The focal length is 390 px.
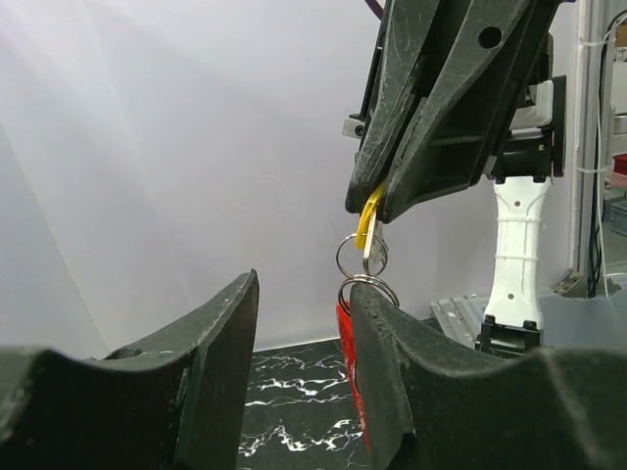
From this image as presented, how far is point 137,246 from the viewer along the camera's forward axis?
77.5 cm

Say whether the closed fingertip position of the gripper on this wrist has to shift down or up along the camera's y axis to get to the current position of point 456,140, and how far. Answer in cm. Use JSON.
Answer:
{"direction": "up", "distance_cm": 5.9}

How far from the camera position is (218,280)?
797 millimetres

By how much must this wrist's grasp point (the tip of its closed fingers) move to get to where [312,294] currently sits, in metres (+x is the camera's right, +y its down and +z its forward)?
(0.014, 0.099, 0.650)

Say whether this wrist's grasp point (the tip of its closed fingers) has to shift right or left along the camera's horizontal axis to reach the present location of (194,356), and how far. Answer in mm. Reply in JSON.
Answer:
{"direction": "left", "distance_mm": 19}

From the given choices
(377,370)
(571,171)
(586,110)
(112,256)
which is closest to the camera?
(377,370)

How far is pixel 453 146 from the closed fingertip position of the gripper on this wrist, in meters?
0.091

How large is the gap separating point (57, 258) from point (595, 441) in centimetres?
93.1

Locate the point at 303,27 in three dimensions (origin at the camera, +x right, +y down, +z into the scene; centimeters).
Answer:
(-0.5, -33.3, 60.5)

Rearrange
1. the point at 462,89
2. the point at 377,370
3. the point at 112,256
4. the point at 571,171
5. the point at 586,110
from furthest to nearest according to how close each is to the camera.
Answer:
the point at 112,256
the point at 571,171
the point at 586,110
the point at 462,89
the point at 377,370

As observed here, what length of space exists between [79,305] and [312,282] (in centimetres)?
51.1

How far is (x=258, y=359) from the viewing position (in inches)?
30.50

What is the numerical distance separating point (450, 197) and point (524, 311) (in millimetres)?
302

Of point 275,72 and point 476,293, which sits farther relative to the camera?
point 476,293

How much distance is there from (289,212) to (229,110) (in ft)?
0.694

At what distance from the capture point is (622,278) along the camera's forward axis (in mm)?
748

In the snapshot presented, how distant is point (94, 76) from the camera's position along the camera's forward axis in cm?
64.8

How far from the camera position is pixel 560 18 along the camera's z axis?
0.594m

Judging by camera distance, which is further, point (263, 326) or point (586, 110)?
point (263, 326)

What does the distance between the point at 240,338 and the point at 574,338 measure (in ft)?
2.344

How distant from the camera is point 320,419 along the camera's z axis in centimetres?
60.0

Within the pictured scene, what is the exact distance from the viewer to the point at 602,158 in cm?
64.9

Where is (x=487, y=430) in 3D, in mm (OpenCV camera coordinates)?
(20, 22, 43)

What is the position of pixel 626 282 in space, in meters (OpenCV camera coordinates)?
(0.621, 0.087, 0.735)

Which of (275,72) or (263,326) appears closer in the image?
(275,72)

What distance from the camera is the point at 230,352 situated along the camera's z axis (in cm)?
10.0

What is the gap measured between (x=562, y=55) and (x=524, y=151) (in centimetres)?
26.9
